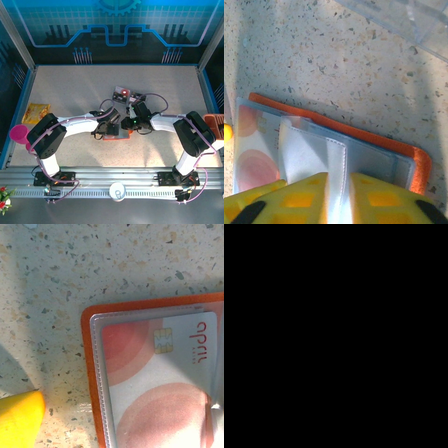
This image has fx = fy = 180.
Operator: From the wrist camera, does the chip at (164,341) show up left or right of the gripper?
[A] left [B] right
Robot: B
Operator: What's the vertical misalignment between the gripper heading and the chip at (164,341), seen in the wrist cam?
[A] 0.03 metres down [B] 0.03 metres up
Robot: B
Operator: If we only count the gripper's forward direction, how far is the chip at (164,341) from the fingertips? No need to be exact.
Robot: 0.01 metres
